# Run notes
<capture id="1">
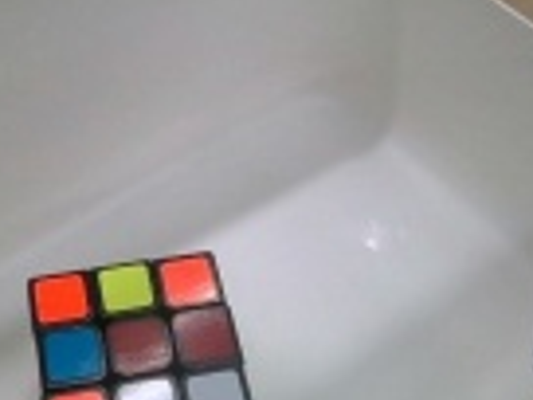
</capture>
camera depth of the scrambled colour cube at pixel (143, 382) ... 22.9 cm.
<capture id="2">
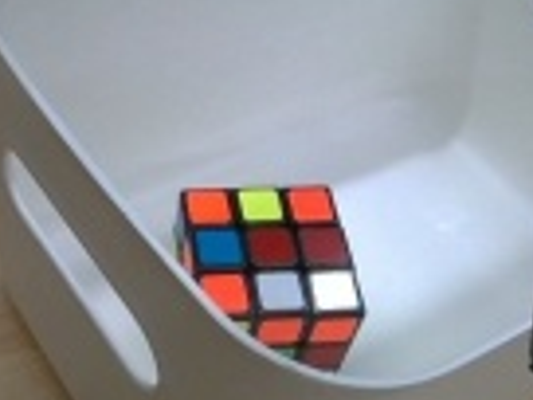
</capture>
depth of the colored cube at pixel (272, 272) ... 29.2 cm.
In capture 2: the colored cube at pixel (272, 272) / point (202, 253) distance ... 2.5 cm.
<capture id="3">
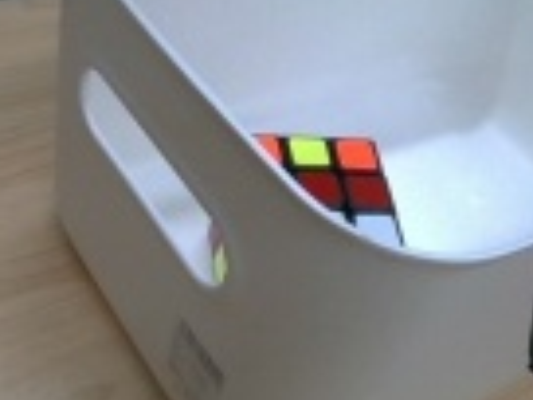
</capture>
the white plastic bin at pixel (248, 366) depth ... 24.2 cm.
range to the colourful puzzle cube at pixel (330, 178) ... 32.3 cm.
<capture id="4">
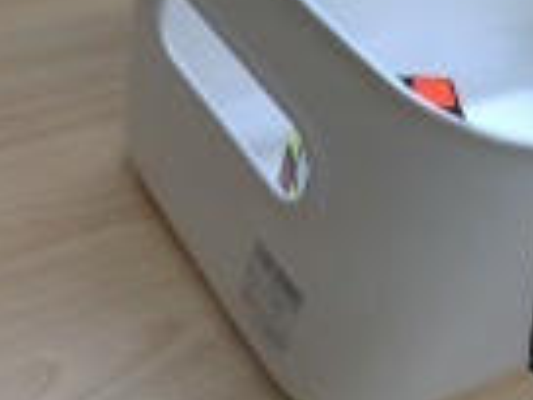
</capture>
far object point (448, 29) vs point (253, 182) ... Point (448, 29).
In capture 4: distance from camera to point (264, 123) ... 38.7 cm.
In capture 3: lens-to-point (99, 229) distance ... 30.3 cm.
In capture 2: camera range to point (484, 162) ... 43.2 cm.
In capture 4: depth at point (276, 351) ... 28.2 cm.
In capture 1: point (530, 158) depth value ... 32.8 cm.
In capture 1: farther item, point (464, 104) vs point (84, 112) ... Point (464, 104).
